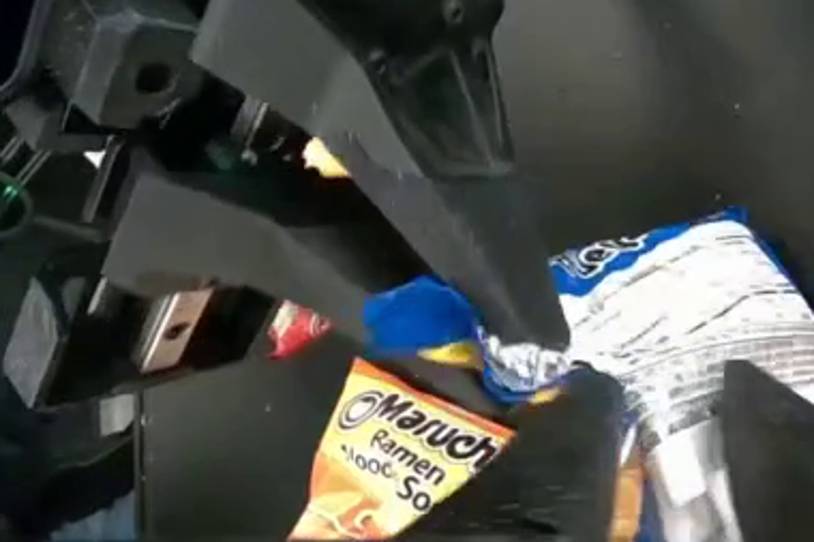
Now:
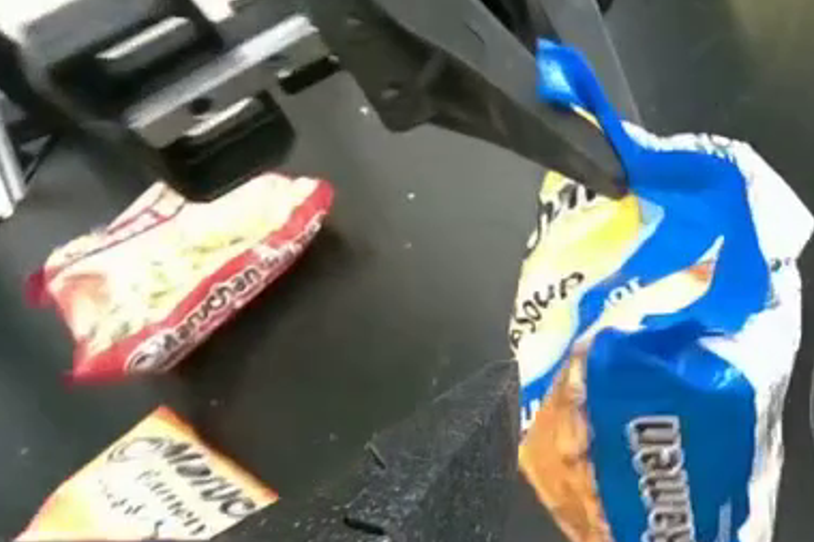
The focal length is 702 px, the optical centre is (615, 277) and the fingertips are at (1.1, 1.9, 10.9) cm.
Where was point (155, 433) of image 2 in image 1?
[364, 390]
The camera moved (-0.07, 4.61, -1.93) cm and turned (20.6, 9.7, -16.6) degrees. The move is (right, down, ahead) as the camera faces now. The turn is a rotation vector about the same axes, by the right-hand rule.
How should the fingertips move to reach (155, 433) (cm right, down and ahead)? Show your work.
Match in image 1: (364, 390)
Lens distortion: small
With the camera's turn undone = (364, 390) rotated by (-20.6, -9.7, 16.6) degrees = (111, 580)
Shift in y = 580 - 433 = 147 px
Pixels from centre = 580 - 277 = 303 px
Depth = (focal length * move down - pixels from centre * move ahead) / shift = (702 * 4.61 - 303 * (-1.93)) / 147 = (3236.22 - (-584.79)) / 147 = 3821.01 / 147 = 26.0 cm
Right of the camera: about -17.3 cm
Down from the camera: about 5.9 cm
Offset = (right, down, depth) - fingertips = (-17.3, 5.9, 26.0) - (1.1, 1.9, 10.9) = (-18.4, 4.0, 15.1) cm
Between the fingers? no
